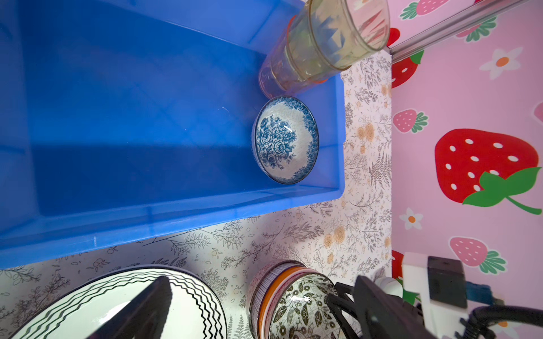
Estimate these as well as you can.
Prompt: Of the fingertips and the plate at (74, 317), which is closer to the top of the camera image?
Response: the fingertips

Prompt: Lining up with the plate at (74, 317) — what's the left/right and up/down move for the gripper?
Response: left by 18.3 centimeters, then down by 10.8 centimeters

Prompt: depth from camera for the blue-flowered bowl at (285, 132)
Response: about 32.1 centimeters

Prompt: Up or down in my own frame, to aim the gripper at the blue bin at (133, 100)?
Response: up

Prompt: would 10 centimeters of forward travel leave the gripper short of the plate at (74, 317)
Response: no

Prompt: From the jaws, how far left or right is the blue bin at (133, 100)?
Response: left by 15.2 centimeters

